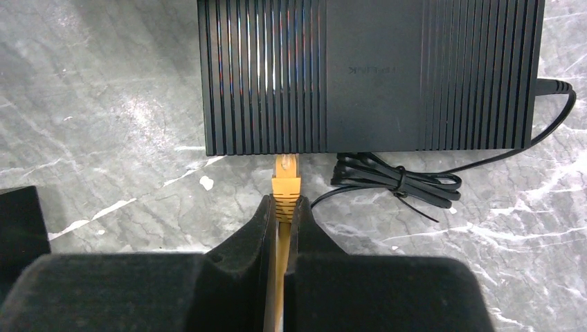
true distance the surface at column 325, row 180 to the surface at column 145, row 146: 0.092 meters
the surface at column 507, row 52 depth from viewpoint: 0.121 meters
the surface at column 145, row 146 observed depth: 0.149 meters
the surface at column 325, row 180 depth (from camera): 0.155 meters
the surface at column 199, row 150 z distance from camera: 0.150 meters
